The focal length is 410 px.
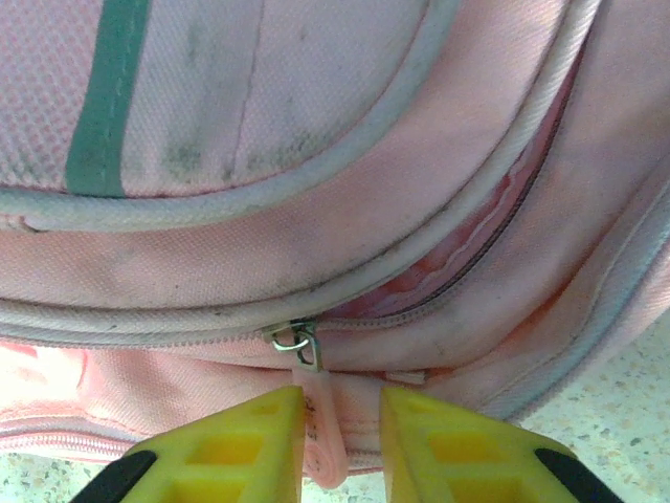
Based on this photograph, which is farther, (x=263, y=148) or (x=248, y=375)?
(x=248, y=375)

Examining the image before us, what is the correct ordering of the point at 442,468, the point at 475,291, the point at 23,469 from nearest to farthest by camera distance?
the point at 442,468 → the point at 475,291 → the point at 23,469

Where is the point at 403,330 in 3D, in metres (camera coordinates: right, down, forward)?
(0.017, 0.019, 0.103)

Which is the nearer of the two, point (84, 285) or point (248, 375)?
point (84, 285)

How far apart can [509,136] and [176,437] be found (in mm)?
83

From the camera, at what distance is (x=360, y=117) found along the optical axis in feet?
0.223

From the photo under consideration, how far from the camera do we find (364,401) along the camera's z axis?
4.21 inches

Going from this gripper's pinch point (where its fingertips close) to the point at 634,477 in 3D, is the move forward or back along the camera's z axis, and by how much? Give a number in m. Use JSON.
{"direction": "forward", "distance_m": 0.039}

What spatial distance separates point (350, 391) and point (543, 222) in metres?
0.065

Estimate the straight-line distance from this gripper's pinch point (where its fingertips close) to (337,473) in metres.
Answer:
0.021

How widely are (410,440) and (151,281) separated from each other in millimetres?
55

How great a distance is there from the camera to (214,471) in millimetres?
59

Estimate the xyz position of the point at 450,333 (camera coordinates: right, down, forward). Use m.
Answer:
(0.029, 0.020, 0.103)

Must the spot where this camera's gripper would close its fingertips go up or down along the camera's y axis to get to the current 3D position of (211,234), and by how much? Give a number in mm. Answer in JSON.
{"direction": "up", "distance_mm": 39}

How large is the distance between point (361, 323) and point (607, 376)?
95 mm

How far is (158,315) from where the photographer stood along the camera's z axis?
0.265 ft

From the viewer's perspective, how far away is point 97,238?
0.073 meters

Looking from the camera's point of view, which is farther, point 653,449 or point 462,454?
point 653,449

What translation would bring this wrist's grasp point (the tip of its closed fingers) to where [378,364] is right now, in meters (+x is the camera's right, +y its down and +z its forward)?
(0.009, -0.007, 0.011)

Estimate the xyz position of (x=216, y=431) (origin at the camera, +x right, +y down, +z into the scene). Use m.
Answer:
(-0.021, 0.030, 0.071)

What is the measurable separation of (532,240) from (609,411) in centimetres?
7.8

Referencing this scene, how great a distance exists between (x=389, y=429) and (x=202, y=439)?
34 mm

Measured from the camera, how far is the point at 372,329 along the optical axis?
0.338 ft

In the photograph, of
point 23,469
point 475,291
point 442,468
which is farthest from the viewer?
point 23,469

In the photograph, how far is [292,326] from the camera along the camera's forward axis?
9.4cm

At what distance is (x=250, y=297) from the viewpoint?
0.278 ft

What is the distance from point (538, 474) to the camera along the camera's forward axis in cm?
5.6
